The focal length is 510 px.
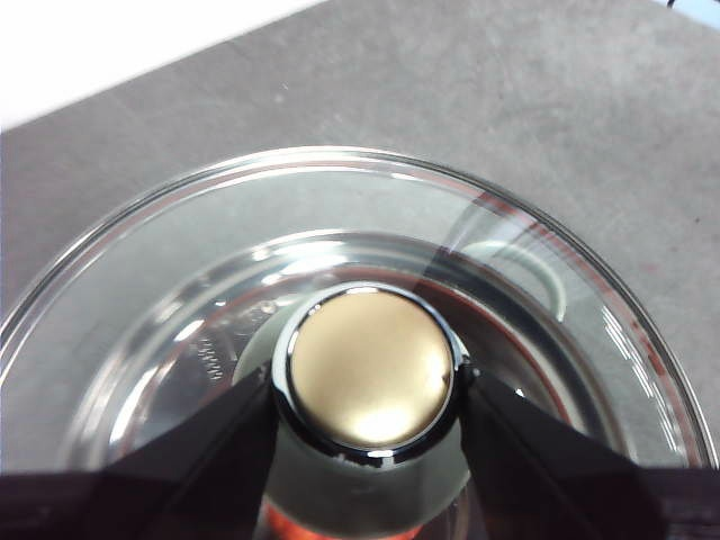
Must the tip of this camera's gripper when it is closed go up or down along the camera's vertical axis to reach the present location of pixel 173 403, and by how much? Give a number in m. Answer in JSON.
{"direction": "down", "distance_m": 0.023}

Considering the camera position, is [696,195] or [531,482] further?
[696,195]

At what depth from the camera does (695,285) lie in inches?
18.02

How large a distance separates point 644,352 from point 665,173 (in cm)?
43.1

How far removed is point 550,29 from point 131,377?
71.9cm

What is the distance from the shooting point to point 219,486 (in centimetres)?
9.0

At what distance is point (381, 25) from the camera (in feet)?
2.288

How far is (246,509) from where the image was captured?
103 mm

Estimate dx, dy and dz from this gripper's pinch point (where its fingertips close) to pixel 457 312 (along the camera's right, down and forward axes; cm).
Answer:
(3.6, -1.0, 7.5)

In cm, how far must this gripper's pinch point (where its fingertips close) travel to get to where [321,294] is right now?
2.5

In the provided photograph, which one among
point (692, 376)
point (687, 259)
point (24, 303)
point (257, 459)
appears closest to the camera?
point (257, 459)

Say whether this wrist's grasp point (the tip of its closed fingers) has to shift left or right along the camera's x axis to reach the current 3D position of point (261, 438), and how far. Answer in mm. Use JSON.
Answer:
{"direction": "left", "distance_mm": 23}

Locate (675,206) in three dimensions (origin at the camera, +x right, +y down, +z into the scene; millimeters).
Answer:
(307, -64, 513)

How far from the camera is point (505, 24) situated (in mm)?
711

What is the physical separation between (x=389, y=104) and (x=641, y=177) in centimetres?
28.3

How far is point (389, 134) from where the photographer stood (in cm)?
56.1

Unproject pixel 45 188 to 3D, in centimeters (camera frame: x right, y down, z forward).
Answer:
(-30.9, -7.9, 49.2)

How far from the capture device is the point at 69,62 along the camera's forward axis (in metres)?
0.538

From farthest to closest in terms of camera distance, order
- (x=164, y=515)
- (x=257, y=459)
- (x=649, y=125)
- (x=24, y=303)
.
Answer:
(x=649, y=125) > (x=24, y=303) > (x=257, y=459) > (x=164, y=515)

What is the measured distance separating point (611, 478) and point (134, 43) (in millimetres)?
655

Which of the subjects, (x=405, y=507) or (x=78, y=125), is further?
(x=78, y=125)

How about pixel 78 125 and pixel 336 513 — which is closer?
pixel 336 513

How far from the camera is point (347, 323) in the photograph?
0.396ft

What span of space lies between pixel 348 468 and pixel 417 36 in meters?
0.676

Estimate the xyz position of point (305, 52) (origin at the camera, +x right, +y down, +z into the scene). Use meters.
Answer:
(-0.080, -0.278, 0.651)

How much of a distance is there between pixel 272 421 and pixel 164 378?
0.316ft

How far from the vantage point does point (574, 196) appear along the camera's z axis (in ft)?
1.692
